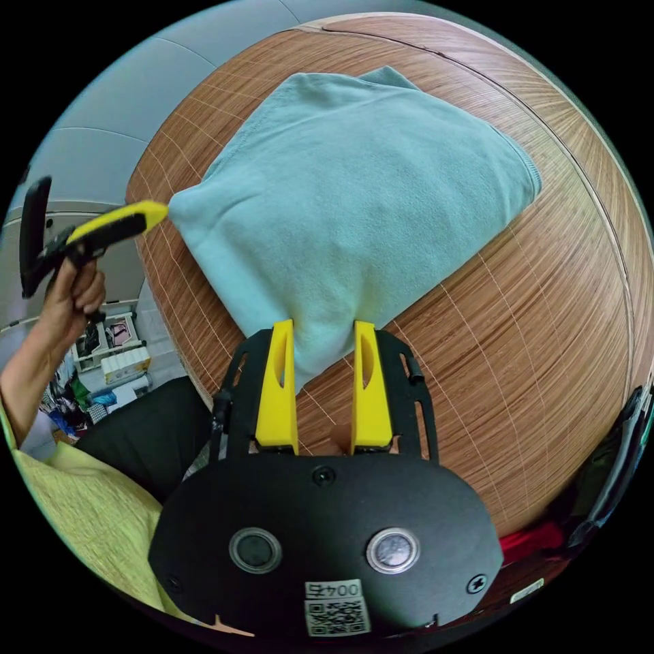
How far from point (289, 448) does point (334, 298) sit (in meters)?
0.108

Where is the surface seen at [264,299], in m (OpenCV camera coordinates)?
(-0.058, -0.029, 0.163)

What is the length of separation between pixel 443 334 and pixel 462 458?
191mm

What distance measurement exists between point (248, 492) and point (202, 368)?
0.302 metres

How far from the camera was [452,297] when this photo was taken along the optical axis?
16.7 cm

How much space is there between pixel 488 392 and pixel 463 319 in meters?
0.098

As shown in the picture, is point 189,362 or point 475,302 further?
point 189,362

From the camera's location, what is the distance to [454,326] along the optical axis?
0.172m

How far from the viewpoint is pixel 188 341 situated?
0.901ft

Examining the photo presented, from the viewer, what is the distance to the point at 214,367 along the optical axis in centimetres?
26.5

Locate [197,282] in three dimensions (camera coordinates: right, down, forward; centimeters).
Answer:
(-20.5, -7.7, 24.8)

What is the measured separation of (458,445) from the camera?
0.633ft

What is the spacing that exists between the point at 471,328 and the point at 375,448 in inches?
6.91

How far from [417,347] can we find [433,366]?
0.096 feet

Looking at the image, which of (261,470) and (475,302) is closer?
(261,470)

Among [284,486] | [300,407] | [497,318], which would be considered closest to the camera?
[284,486]

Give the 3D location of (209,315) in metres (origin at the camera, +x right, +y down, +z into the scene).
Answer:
(-0.180, -0.025, 0.250)

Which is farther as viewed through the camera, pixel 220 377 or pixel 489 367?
pixel 220 377

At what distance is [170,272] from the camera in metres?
0.264

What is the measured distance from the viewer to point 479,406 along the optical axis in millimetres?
177

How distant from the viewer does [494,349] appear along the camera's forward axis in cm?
16.2

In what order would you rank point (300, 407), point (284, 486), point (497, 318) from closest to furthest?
point (284, 486), point (497, 318), point (300, 407)

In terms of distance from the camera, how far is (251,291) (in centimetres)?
16.4
